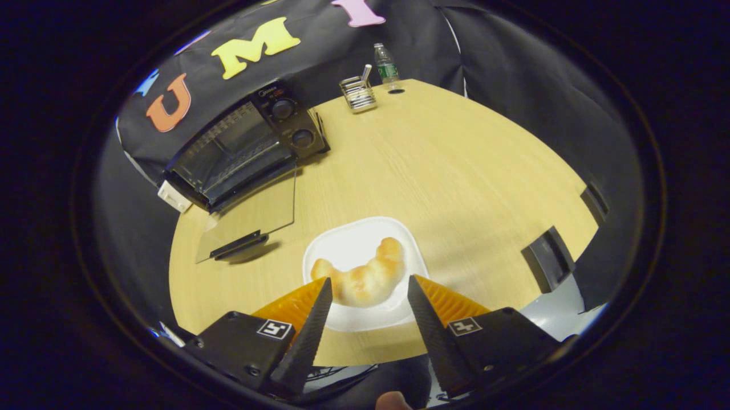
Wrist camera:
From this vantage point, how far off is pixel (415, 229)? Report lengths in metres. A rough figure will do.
0.20
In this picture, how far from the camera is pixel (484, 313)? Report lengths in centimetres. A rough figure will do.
7
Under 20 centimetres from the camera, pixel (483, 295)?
yes
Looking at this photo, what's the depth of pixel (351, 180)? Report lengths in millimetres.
267
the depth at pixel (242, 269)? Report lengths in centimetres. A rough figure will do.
23
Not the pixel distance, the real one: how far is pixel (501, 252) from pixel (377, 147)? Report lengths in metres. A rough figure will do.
0.26
